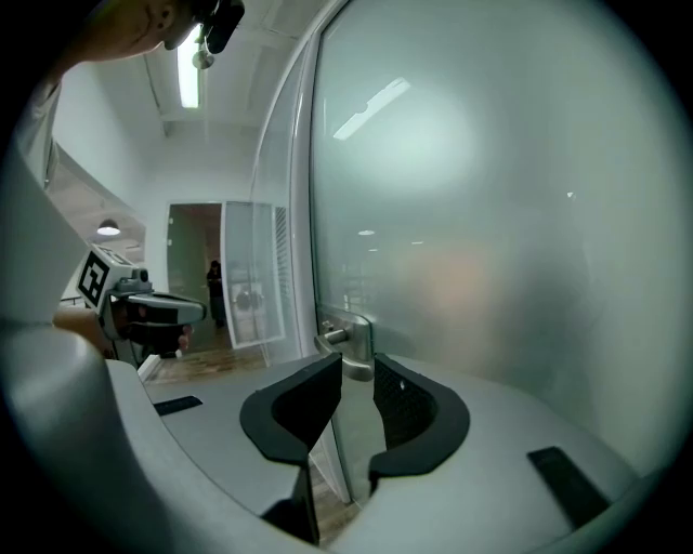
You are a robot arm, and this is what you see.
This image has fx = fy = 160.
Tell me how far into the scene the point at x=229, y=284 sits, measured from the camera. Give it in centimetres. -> 200.0
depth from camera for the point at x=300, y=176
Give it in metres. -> 0.337
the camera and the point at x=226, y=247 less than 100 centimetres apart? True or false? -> False.
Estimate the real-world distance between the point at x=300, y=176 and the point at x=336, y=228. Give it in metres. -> 0.167
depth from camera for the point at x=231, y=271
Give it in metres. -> 2.021
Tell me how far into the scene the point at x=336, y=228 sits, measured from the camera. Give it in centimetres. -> 30.8
